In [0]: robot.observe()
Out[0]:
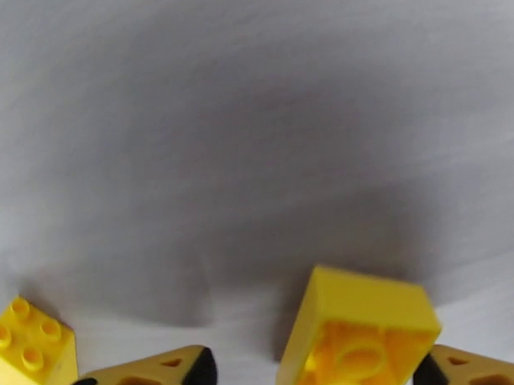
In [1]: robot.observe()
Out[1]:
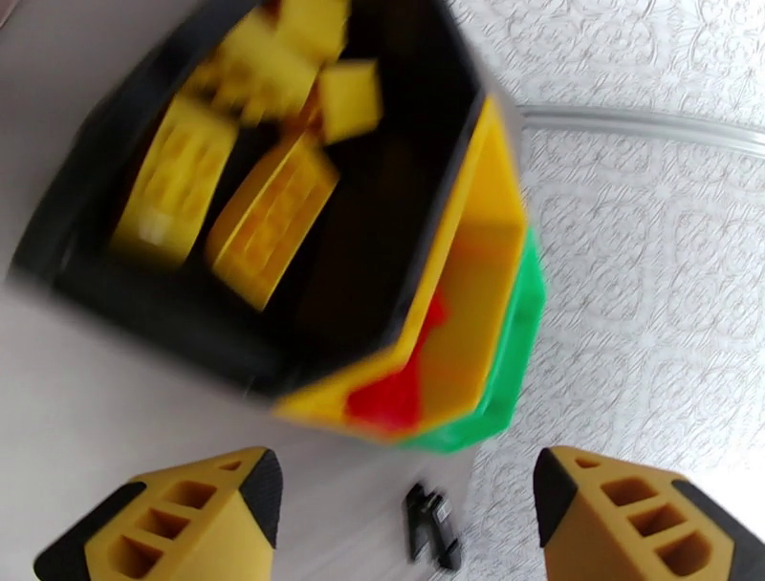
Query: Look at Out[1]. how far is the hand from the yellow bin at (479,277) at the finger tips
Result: 19.6 cm
